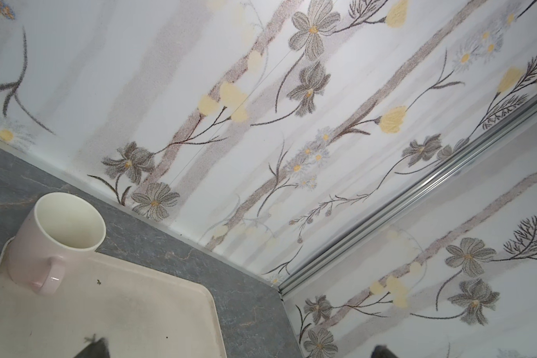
[request] Should someone push the cream mug rightward, as the camera sees it, to bring it within the gripper's reach?
[reply] yes
[request] If the cream mug were moved farther out on its current side of the gripper, which way would it go in the image, right or left?
[reply] left
